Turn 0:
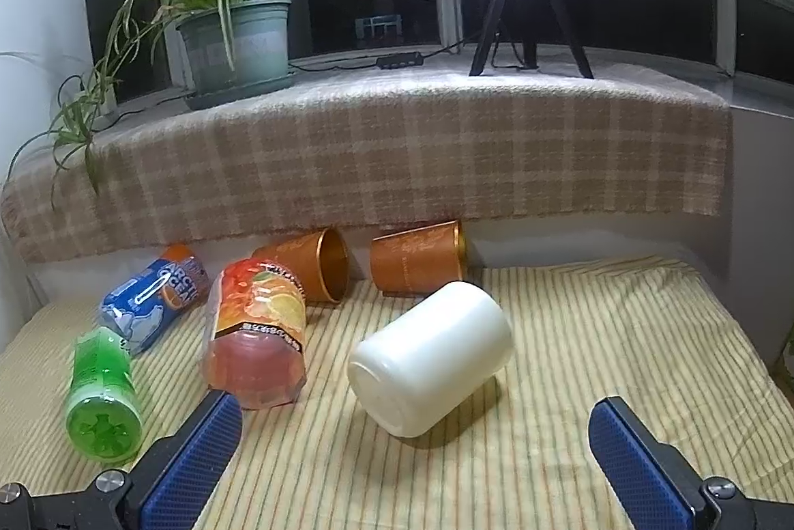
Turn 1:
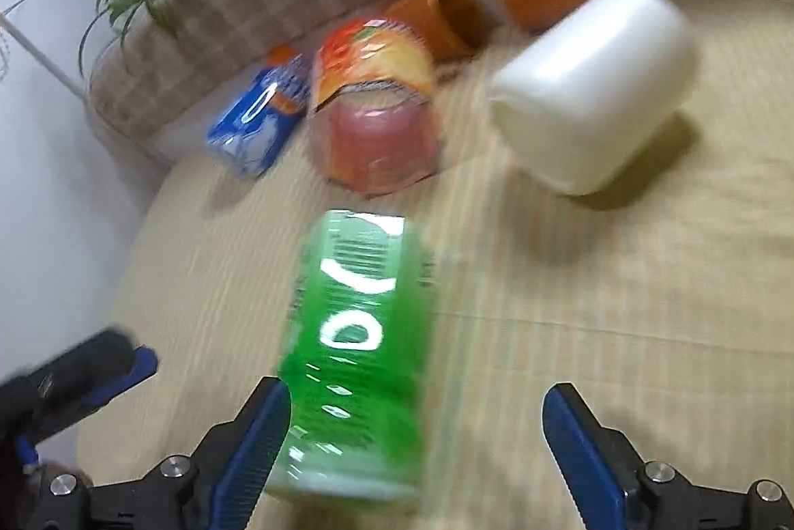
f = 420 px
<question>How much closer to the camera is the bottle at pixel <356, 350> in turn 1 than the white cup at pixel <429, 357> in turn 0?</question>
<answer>0.089m</answer>
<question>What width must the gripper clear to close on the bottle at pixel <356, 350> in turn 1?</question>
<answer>About 0.059m</answer>
